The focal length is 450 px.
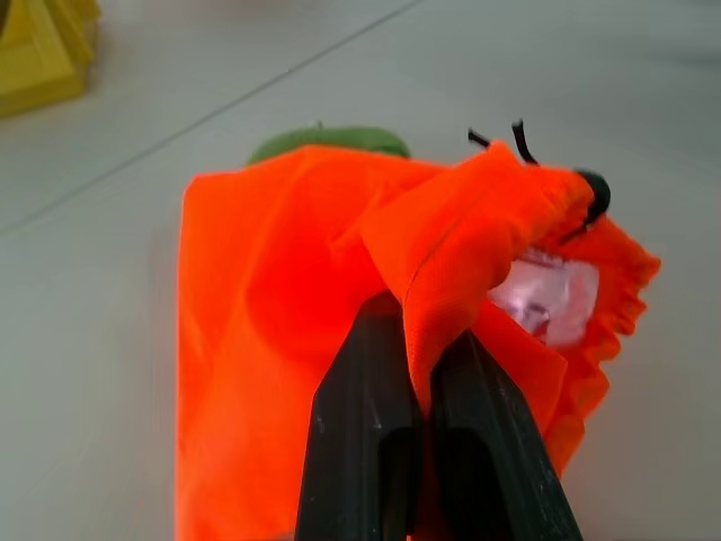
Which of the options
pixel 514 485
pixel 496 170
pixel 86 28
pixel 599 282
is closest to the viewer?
pixel 514 485

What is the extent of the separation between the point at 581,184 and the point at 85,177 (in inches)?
10.46

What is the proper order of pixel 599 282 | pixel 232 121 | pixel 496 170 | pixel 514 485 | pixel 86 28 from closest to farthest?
pixel 514 485 → pixel 496 170 → pixel 599 282 → pixel 232 121 → pixel 86 28

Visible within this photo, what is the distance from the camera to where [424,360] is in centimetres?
6.5

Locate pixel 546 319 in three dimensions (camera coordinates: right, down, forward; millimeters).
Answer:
(47, 12, 112)

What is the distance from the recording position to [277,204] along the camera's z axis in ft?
0.409

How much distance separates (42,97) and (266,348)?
1.018 feet

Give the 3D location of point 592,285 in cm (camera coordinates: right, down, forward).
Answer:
(5.9, 0.4, 11.4)

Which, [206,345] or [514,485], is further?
[206,345]

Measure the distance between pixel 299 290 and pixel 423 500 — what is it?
0.060 meters

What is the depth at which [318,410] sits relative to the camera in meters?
0.062

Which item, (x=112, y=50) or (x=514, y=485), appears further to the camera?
(x=112, y=50)

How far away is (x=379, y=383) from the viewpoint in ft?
0.208

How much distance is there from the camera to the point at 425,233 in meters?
0.069

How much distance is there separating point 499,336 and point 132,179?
9.13 inches

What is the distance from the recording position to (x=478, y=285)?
0.224ft

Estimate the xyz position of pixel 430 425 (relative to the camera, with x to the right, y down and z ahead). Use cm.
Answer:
(1.0, 2.2, 6.3)

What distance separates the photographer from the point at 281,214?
0.118m

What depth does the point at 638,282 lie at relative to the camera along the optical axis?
0.117m

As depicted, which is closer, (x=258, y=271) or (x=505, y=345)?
(x=505, y=345)

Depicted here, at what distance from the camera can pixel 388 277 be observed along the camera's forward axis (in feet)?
0.238
